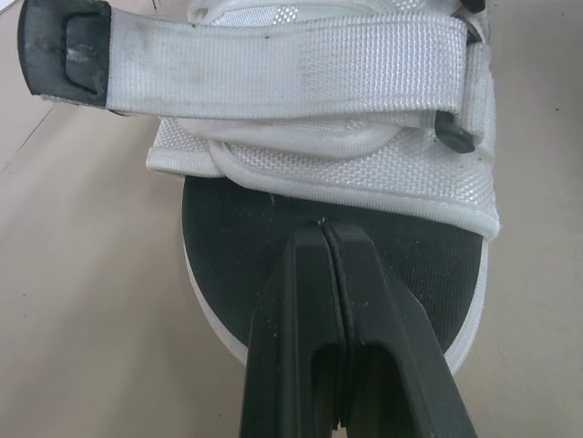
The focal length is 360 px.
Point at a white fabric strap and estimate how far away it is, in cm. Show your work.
Location: (387, 63)
Edge pixels: (111, 64), (464, 67)
Span in the image = √((464 − 111)² + (67 − 64)²) = 353 px
Actual span ≈ 8.8 cm
Distance = focal length × actual span ÷ span in the image = 360 × 8.8 ÷ 353 = 9.0 cm
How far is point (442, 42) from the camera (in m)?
0.089
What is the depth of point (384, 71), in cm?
8.9
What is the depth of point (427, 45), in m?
0.088
